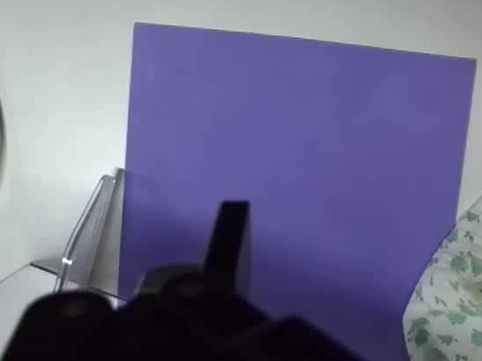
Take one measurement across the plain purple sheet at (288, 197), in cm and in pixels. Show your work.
Real span: about 25.4 cm
Edges: (125, 178), (455, 217)
Apparent span = sqrt((455 - 125)^2 + (217 - 178)^2) = 332 px
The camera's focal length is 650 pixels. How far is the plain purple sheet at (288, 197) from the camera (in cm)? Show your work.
Distance = focal length * real span / apparent span = 650 * 25.4 / 332 = 49.7 cm
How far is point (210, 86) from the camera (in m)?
0.487
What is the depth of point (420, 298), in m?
0.471
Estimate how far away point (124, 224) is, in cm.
50.9
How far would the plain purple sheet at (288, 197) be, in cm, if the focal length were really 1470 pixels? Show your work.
Distance = focal length * real span / apparent span = 1470 * 25.4 / 332 = 112.5 cm
